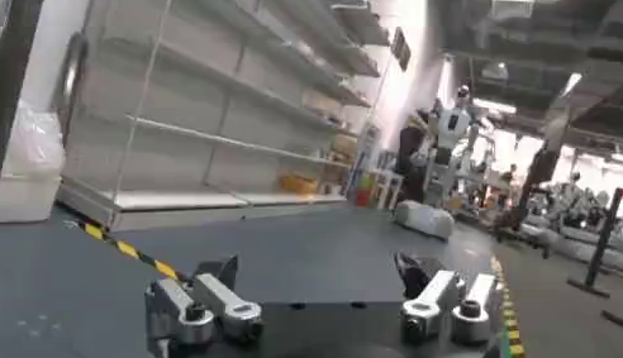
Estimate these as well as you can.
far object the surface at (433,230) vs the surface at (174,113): the surface at (433,230)
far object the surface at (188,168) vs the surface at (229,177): the surface at (229,177)
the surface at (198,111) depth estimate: 2.20 m
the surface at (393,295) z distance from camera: 1.93 m
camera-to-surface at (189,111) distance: 2.13 m
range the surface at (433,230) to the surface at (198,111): 2.87 m
